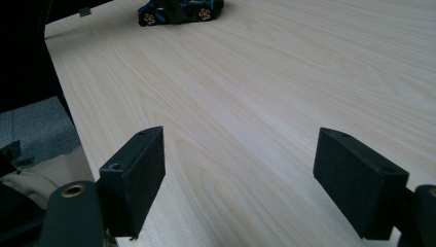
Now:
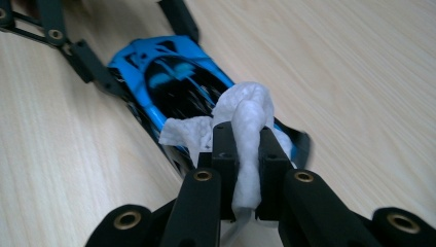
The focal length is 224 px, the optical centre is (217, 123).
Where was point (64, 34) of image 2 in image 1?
moved
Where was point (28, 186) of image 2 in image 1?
hidden
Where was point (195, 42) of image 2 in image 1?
moved
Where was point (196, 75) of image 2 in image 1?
moved
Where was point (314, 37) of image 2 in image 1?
[314, 31]
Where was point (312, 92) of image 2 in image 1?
[322, 67]
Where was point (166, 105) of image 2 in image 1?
moved
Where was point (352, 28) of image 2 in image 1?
[348, 15]
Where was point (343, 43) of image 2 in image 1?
[343, 27]
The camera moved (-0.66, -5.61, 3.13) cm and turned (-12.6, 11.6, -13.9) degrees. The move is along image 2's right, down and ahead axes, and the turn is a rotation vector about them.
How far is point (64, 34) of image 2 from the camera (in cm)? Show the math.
Match in image 1: it moved, so can't triangulate
Depth by eye ≈ 12.2 cm
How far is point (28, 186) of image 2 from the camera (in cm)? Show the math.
Match in image 1: hidden, so can't triangulate
Depth by eye ≈ 12.3 cm
